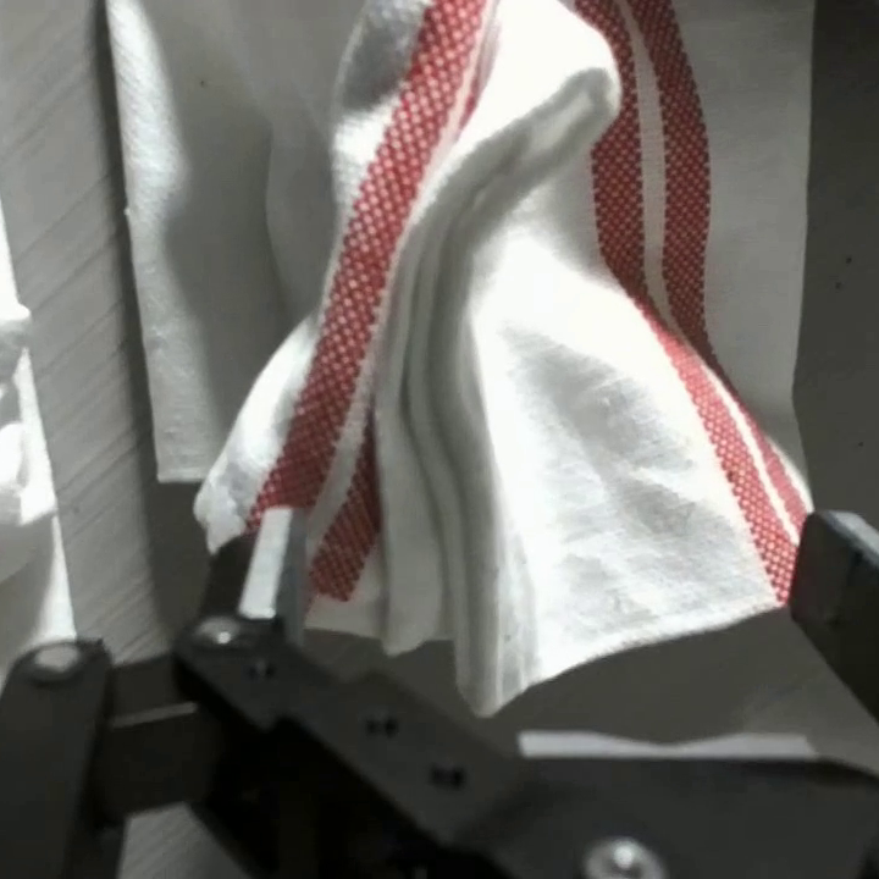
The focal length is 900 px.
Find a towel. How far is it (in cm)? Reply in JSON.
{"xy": [471, 148], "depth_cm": 15.2}
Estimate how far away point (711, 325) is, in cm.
21.1
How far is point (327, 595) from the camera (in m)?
0.176
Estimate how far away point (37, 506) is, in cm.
21.2
